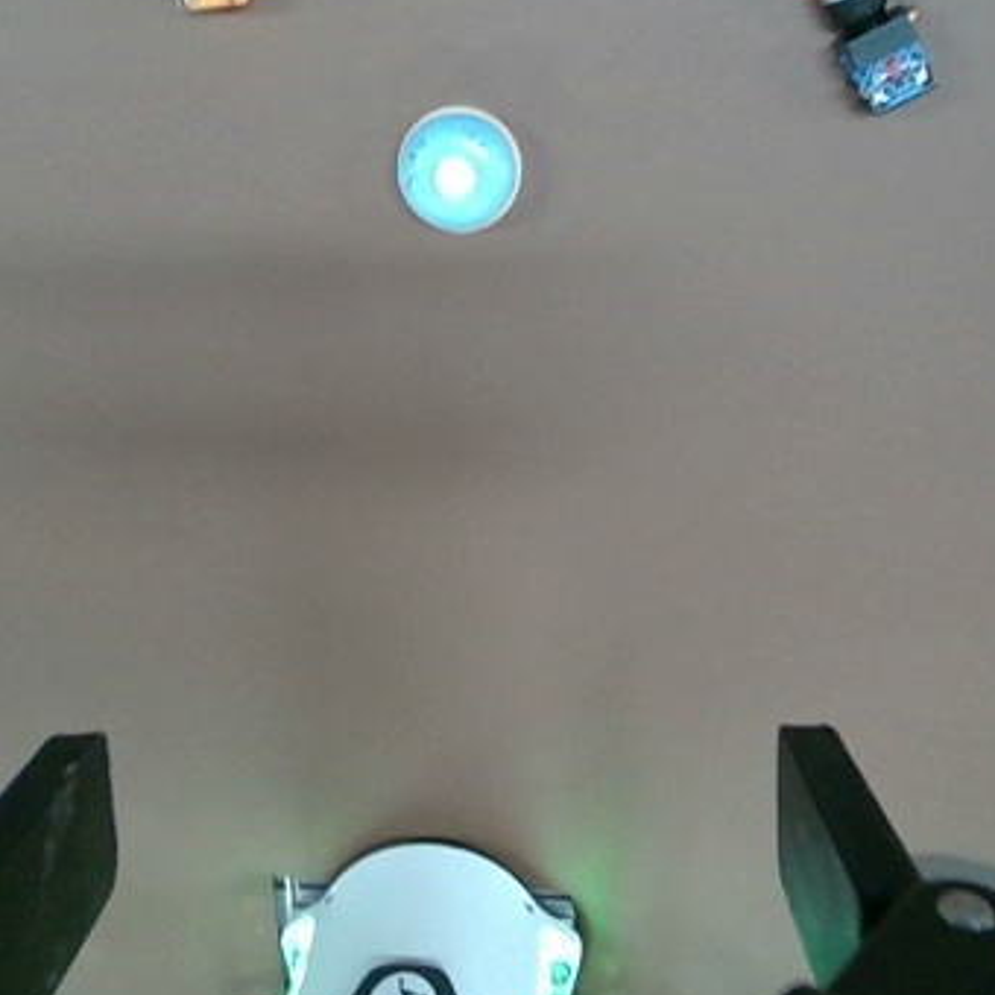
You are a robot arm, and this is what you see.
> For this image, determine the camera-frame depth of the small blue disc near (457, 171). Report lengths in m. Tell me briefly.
Estimated at 0.550 m.
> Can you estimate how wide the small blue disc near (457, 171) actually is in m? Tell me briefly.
Just about 0.059 m.
